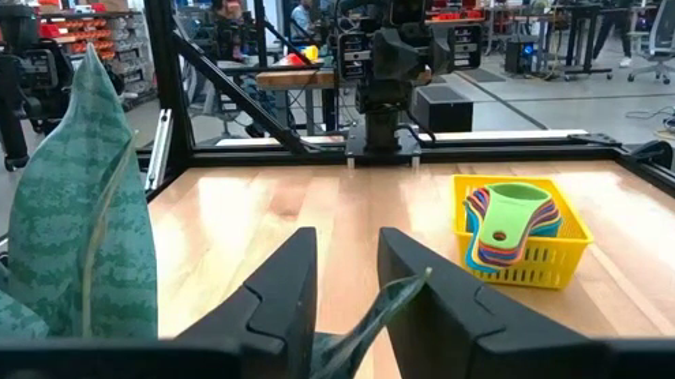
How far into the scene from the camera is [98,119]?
167 millimetres

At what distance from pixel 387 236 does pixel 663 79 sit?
603.5 cm

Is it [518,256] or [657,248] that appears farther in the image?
[657,248]

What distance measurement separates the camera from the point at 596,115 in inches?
151.33

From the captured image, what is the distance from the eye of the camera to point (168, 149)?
0.723m

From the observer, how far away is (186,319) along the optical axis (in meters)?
0.373

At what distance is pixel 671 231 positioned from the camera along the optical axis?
1.653 feet

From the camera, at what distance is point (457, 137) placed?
86.9 cm

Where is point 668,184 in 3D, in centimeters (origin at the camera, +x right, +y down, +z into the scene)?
(42.8, -0.7, 59.8)

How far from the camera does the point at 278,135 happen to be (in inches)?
29.43

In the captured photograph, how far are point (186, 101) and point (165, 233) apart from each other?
0.313 m

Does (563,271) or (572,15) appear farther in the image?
(572,15)

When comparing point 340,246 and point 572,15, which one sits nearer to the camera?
point 340,246

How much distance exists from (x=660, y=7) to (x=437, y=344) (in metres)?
5.911

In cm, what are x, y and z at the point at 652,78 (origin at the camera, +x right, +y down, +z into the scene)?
(350.1, -124.3, 510.6)

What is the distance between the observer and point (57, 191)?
165 millimetres

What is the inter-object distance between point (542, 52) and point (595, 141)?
5.135 meters
